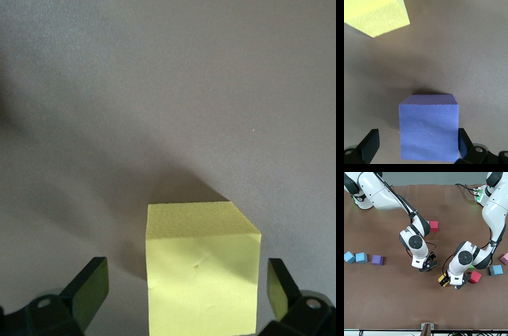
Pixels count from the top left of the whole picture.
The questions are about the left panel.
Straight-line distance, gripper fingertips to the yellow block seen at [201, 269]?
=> Close to 0.029 m.
